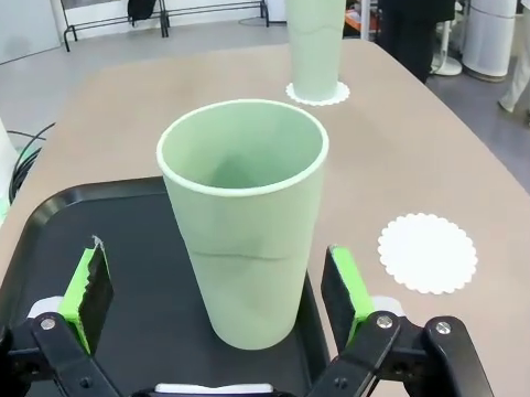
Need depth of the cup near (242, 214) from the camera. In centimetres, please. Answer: 17.0 centimetres
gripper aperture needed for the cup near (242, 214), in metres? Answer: 0.071 metres
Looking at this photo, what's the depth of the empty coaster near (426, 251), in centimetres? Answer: 31.0 centimetres
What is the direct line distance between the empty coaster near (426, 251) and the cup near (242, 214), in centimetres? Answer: 23.4 centimetres
